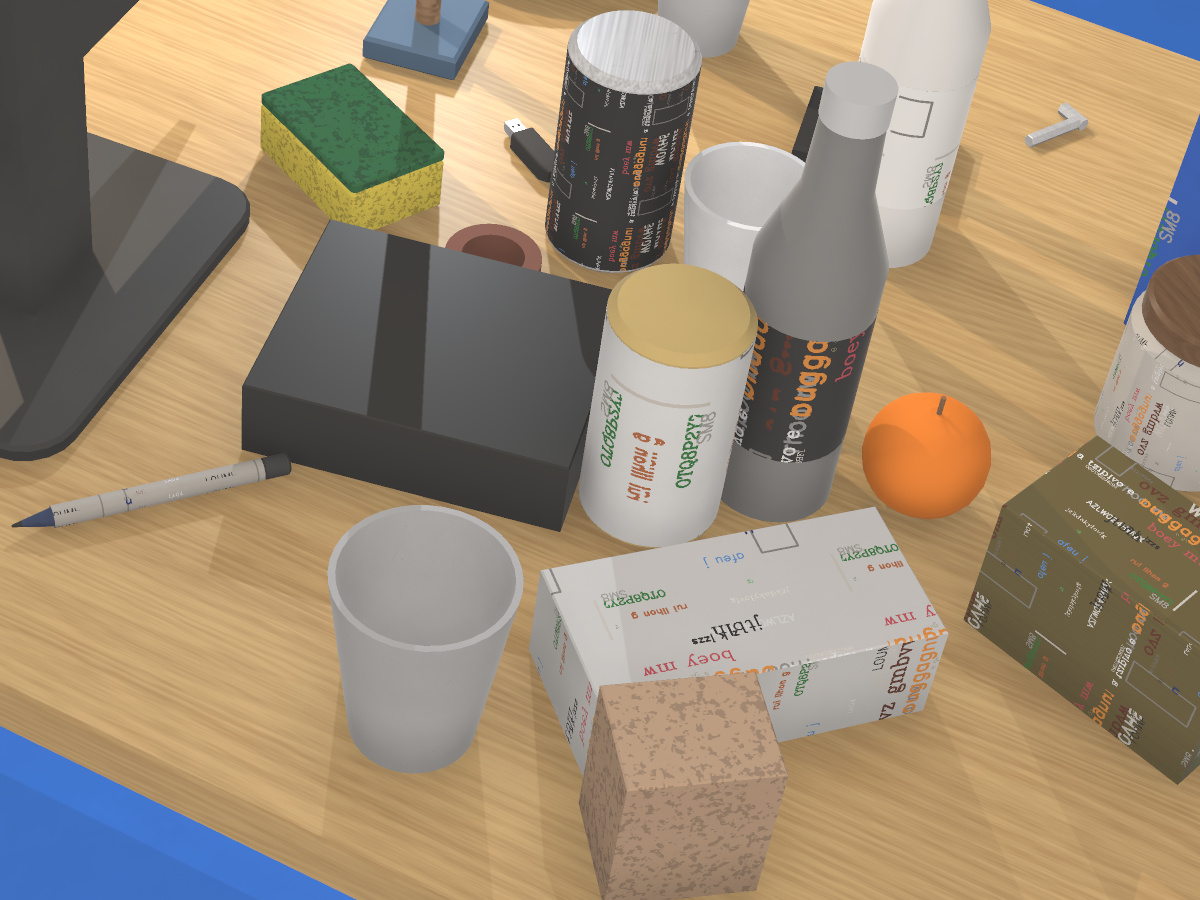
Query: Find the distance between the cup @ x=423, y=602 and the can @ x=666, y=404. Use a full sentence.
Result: The distance from the cup @ x=423, y=602 to the can @ x=666, y=404 is 5 inches.
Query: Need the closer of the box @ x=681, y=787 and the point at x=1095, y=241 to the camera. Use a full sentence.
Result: In the comparison between the box @ x=681, y=787 and the point at x=1095, y=241, the closer to the camera is the box @ x=681, y=787.
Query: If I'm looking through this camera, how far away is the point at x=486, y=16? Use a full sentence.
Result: In this image, the depth of the point at x=486, y=16 is roughly 54 inches.
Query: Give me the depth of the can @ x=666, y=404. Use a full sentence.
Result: Along the camera's viewing axis, the can @ x=666, y=404 is 40 inches out.
